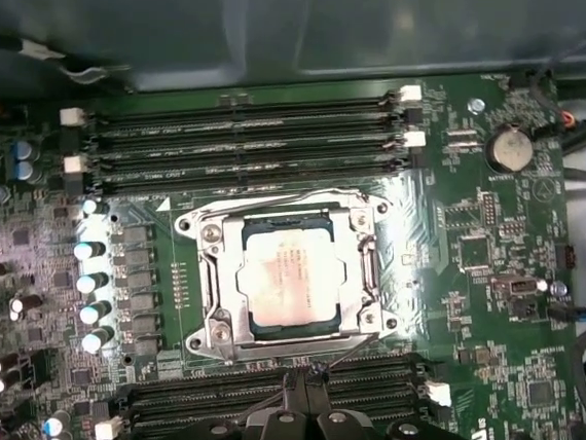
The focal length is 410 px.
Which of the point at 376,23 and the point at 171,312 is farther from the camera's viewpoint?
the point at 171,312

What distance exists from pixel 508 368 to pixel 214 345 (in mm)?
148

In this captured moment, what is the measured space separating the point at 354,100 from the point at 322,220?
0.196 feet

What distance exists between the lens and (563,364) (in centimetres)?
21.0

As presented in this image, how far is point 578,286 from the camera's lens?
0.742 feet

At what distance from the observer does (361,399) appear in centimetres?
19.4

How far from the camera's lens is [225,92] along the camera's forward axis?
0.19 metres

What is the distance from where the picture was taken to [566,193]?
22.9cm

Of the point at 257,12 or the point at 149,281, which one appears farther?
the point at 149,281

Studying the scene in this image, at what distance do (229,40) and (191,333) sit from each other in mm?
129

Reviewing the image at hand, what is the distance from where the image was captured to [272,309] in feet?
0.61

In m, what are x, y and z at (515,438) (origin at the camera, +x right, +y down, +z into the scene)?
(0.112, 0.110, 0.205)

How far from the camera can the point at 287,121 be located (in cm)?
19.5

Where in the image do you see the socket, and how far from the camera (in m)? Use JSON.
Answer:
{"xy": [283, 279], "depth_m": 0.187}

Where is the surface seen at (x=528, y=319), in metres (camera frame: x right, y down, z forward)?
(0.119, 0.050, 0.207)

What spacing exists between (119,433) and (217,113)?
0.15 meters

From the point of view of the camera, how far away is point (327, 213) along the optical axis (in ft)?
0.63

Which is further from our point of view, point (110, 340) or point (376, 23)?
point (110, 340)
